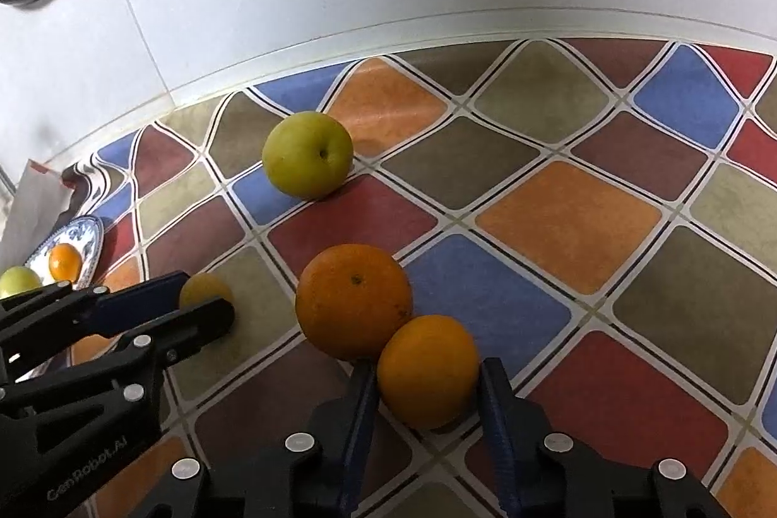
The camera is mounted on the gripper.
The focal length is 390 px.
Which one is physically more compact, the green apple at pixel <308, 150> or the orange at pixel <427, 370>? The orange.
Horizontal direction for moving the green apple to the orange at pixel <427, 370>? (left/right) Right.
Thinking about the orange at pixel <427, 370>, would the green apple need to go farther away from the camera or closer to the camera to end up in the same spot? Closer.
